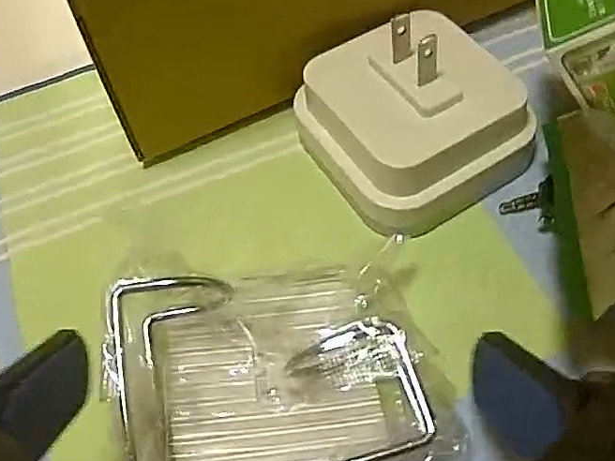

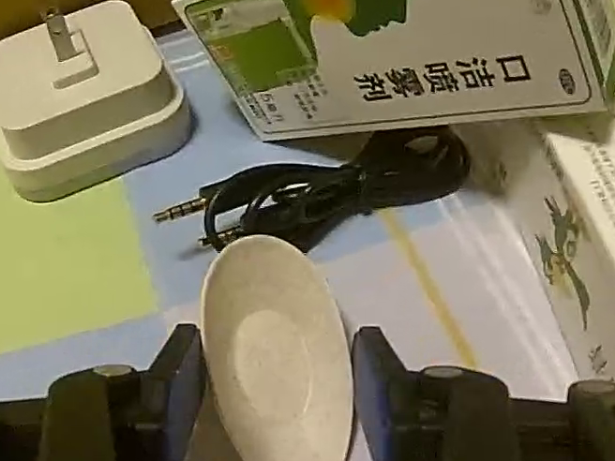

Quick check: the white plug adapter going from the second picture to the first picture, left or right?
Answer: right
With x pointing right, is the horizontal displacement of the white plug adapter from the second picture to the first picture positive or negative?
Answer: positive
